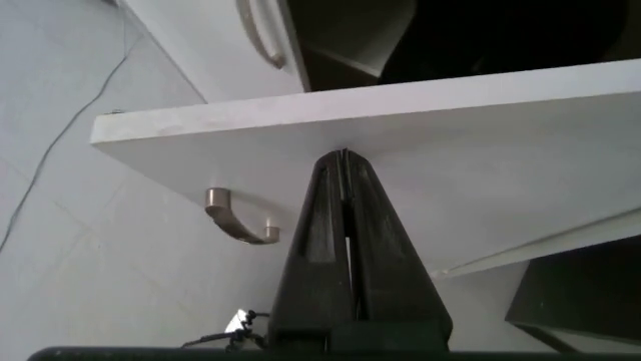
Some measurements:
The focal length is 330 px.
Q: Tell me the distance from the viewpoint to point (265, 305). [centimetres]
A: 88.7 cm, roughly.
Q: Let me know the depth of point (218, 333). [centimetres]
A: Depth: 88.9 cm.
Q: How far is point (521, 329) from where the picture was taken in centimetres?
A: It's 73.4 cm away.
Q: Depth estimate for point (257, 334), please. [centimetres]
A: 86.5 cm.
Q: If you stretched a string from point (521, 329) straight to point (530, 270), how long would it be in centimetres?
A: Around 13.9 cm.
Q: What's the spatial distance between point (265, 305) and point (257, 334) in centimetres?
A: Around 7.5 cm.
